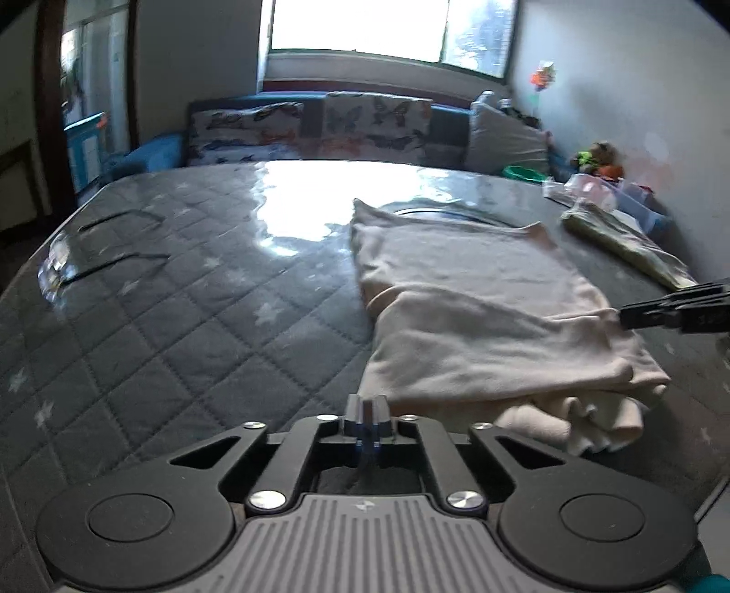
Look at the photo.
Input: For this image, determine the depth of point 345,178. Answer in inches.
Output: 20.8
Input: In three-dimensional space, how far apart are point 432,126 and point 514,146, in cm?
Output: 54.4
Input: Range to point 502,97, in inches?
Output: 92.7
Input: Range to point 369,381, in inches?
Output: 7.7
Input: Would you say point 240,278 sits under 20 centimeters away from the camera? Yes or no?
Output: No.
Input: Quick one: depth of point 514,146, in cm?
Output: 179.9
